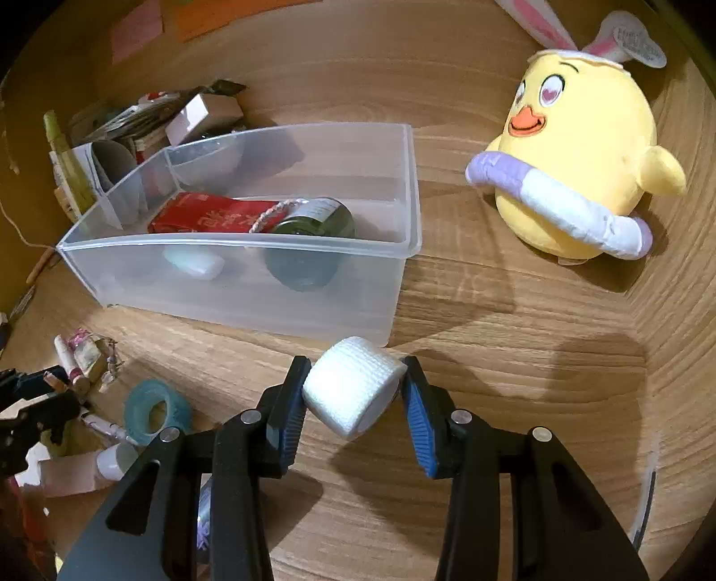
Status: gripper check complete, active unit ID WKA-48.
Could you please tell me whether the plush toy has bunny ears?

Yes, it does.

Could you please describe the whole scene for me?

A black two-fingered gripper is holding a white textured roll above a wood-grain surface. Behind it are a clear plastic bin with a few items inside and a yellow plush toy with a lavender and white ring around it. Assorted small items, including a roll of teal tape, are cluttered along the left side.

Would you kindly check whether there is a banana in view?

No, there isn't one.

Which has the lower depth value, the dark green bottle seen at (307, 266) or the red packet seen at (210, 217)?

The dark green bottle.

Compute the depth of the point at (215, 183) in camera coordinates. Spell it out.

Twenty-five centimetres.

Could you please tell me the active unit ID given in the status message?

It is WKA-48.

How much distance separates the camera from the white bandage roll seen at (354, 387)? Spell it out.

Nine centimetres.

